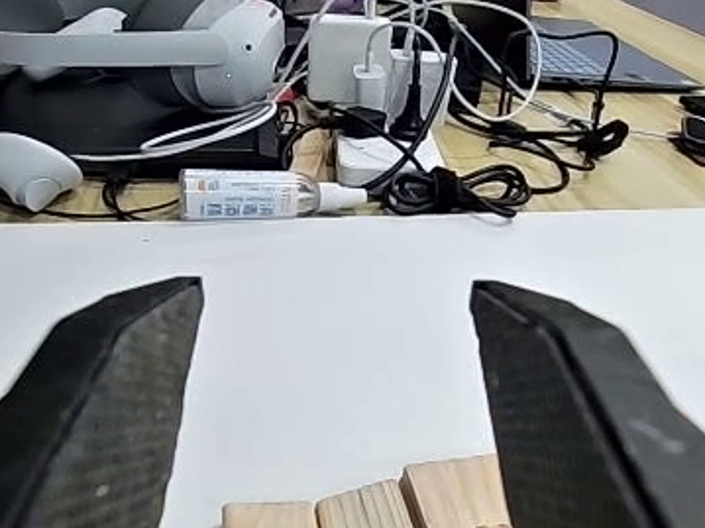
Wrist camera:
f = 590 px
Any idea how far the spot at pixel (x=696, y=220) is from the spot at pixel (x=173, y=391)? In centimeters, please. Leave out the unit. 51.6
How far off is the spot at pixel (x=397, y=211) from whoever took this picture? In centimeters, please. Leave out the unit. 45.3
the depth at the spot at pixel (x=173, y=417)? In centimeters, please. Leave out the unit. 8.5
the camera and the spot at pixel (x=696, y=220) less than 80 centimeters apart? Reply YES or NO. YES
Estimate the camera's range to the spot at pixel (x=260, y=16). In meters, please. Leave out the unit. 0.510
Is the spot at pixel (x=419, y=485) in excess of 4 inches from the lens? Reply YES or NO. YES
